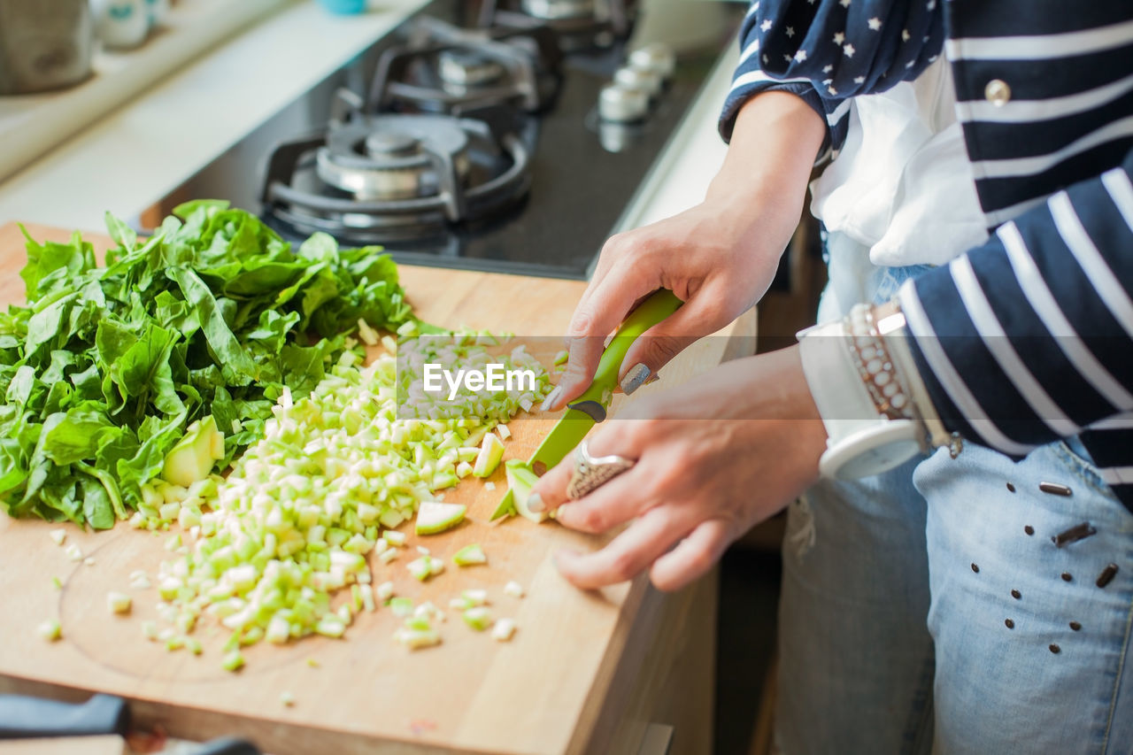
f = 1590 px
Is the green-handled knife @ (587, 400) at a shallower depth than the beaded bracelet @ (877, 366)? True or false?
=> False
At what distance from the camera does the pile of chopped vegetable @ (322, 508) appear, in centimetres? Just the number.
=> 96.4
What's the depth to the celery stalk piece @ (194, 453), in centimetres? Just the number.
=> 99.3
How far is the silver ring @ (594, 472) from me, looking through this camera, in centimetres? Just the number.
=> 92.2
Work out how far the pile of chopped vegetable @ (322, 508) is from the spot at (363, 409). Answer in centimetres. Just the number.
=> 11.0
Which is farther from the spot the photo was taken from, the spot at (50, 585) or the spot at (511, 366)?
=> spot at (511, 366)
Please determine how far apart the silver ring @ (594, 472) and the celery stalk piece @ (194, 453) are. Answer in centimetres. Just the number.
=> 25.8
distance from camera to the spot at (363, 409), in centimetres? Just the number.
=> 105.6
